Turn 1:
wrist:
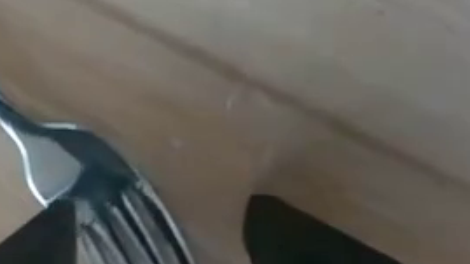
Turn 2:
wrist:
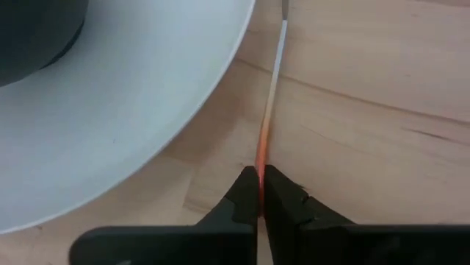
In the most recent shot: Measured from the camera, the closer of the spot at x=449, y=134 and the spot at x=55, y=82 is the spot at x=449, y=134.
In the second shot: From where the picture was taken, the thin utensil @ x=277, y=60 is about 12.4 cm away.
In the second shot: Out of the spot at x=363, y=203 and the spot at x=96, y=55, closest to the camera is the spot at x=363, y=203.
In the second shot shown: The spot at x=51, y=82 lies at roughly 12.9 cm from the camera.
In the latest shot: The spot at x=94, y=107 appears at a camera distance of 12.1 cm.
